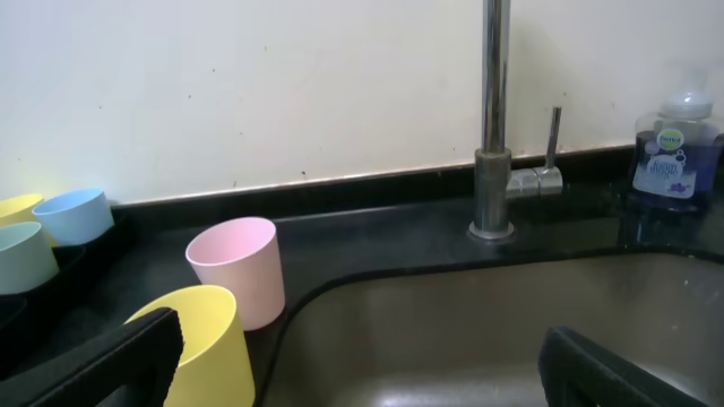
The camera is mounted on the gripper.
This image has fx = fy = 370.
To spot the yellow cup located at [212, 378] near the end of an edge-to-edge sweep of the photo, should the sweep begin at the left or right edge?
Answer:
Right
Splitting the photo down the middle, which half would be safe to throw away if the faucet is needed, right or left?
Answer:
Left
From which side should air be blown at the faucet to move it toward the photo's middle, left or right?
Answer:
Right
